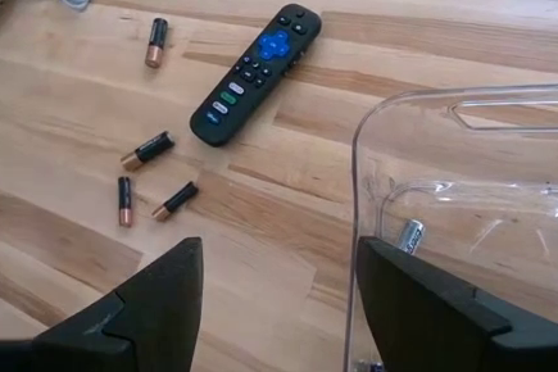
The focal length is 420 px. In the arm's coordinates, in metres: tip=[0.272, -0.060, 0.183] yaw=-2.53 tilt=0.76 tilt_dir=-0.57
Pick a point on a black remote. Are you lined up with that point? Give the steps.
Black remote: at (273, 53)
Going straight down, the gripper lands at: (359, 299)
Offset right in the image: about -0.049 m
Offset up in the image: about 0.195 m
Image right, in the arm's axes = (cos(yaw), sin(yaw)) = (cos(-2.53), sin(-2.53)) = (-0.819, -0.574)
Image up, in the arm's axes = (-sin(yaw), cos(yaw)) = (0.574, -0.819)
Move = offset right * image right + offset up * image up = -0.049 * (-0.819, -0.574) + 0.195 * (0.574, -0.819) = (0.152, -0.132) m
New position = tip + move = (0.272, -0.060) + (0.152, -0.132) = (0.424, -0.192) m
Length of the move = sqrt(0.152^2 + (-0.132)^2) = 0.201 m
Lined up (within 0.02 m)? 0.201 >= 0.02, so no
